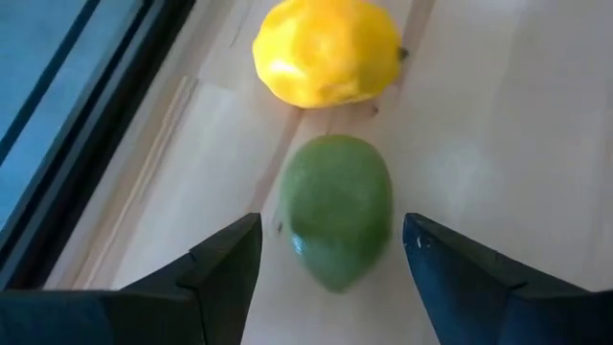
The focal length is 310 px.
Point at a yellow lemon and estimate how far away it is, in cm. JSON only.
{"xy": [329, 53], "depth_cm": 12.1}
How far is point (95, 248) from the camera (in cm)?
16.4
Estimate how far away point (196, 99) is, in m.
0.177
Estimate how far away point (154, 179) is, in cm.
16.8
